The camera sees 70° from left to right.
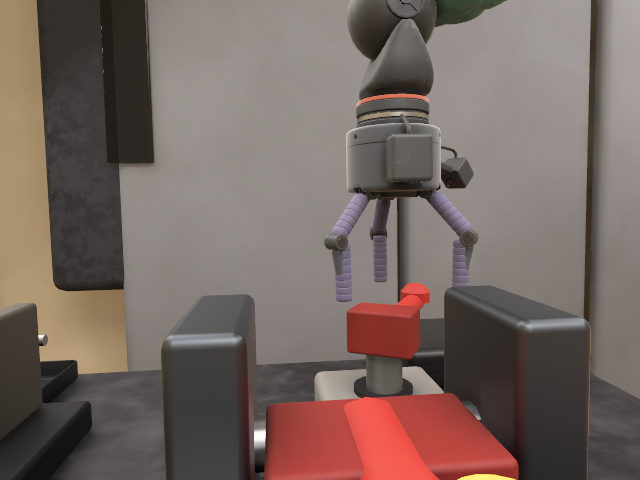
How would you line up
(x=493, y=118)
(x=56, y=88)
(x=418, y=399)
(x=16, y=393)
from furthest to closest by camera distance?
(x=493, y=118) → (x=56, y=88) → (x=16, y=393) → (x=418, y=399)

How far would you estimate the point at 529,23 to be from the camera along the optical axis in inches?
60.73

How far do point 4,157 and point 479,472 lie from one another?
79.95 inches

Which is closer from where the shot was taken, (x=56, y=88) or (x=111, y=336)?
(x=56, y=88)

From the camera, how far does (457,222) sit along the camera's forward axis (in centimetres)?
38.0

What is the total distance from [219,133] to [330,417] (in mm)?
1343

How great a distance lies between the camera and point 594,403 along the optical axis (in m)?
0.485

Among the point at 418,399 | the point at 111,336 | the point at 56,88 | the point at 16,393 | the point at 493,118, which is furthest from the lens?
the point at 111,336

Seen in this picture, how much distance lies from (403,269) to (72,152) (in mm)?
1126

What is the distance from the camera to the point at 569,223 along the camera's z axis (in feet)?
5.270

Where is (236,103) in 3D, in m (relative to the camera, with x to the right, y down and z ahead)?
(-0.263, -0.429, 1.431)

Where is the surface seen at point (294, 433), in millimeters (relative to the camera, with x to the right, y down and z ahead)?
(-10, 77, 181)

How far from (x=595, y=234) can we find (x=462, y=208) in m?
0.501

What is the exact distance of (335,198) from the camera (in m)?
1.484

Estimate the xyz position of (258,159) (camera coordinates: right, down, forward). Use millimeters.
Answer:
(-196, -257, 1449)

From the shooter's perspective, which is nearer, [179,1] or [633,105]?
[179,1]

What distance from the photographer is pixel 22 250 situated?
1743mm

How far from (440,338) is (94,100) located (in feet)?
4.285

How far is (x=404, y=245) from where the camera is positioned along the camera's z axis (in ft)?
5.119

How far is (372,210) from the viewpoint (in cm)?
149.9

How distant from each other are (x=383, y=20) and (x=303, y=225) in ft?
3.694

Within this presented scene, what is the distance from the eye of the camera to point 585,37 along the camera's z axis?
1566 millimetres

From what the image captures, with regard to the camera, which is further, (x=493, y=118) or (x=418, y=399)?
(x=493, y=118)
